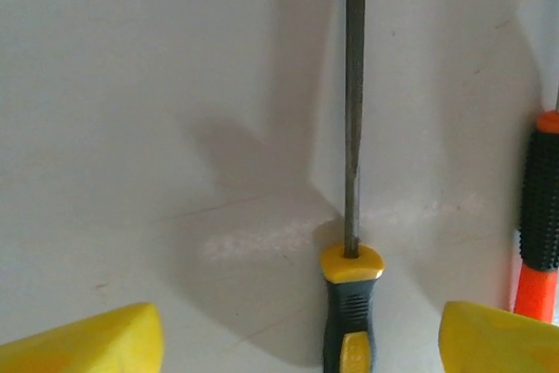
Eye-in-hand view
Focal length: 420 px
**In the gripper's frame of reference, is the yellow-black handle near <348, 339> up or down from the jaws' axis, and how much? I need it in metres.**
down by 0.023

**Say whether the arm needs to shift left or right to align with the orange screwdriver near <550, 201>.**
right

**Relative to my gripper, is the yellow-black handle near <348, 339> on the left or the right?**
right

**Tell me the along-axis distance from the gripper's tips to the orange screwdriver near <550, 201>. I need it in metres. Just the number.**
0.028

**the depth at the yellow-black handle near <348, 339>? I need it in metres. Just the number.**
0.118

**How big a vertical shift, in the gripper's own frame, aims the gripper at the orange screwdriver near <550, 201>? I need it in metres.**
up by 0.016

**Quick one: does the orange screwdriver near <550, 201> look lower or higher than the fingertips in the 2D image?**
higher

